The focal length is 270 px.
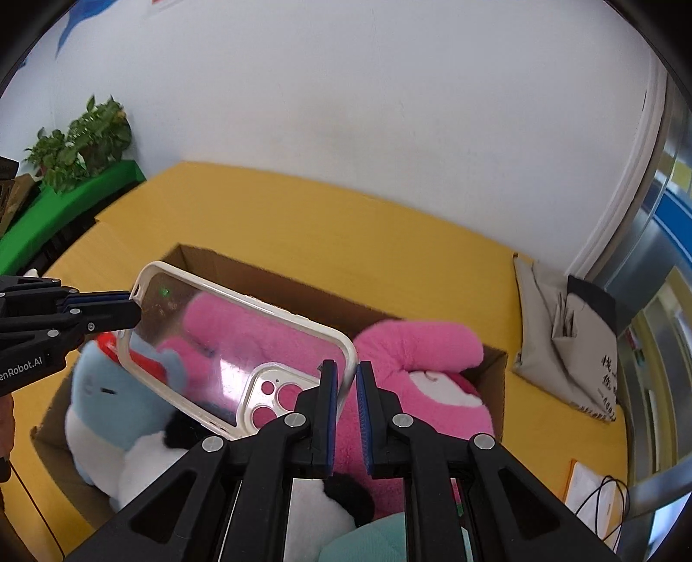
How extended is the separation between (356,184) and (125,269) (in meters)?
0.569

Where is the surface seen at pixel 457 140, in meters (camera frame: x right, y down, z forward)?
(0.257, -0.352, 0.475)

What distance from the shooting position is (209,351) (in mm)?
144

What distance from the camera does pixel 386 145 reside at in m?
0.542

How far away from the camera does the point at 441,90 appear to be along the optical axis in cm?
40.5

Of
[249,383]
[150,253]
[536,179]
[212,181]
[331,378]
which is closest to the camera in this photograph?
[331,378]

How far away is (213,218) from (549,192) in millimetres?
779

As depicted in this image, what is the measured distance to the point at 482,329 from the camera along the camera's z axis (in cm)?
39.6

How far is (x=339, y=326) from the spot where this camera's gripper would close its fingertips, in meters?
0.179

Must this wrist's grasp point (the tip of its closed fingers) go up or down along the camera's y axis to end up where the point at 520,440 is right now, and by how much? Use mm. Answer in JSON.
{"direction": "down", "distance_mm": 161}

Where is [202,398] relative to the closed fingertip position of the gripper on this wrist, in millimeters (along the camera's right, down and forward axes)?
(-82, 21, 0)

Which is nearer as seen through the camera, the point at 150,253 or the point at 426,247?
the point at 150,253

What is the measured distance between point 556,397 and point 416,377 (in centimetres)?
32.7

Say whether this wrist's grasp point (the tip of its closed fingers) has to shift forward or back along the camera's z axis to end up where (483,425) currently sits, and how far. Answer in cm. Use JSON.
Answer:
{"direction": "forward", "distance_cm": 4.3}

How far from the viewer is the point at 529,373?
1.074ft

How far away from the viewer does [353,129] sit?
53.8 cm

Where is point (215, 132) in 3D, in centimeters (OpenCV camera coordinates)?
(-38.5, -50.5, 62.2)

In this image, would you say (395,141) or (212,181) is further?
(212,181)

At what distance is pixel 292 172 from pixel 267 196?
145 millimetres

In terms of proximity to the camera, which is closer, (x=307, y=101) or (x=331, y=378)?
(x=331, y=378)

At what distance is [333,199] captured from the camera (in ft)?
1.968

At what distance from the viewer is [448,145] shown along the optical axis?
49.3 cm

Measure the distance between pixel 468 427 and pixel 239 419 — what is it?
0.520 feet

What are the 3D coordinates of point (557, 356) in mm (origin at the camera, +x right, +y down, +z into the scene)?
(369, 101, 338)

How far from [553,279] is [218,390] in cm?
65.8

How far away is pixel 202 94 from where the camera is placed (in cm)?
53.0

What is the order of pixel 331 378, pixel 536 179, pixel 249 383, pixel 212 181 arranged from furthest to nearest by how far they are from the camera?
pixel 212 181 > pixel 536 179 > pixel 249 383 > pixel 331 378
